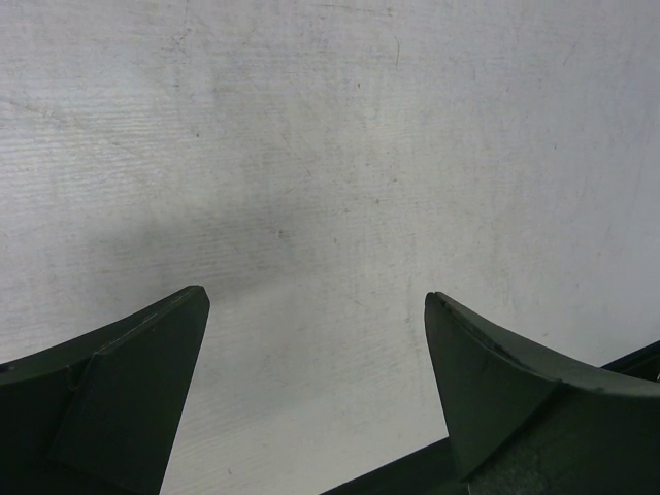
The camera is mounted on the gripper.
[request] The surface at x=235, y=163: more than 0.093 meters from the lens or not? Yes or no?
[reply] Yes.
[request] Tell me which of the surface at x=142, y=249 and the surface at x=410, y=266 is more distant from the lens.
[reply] The surface at x=410, y=266 is further.
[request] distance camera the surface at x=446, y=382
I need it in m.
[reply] 0.124 meters, roughly.
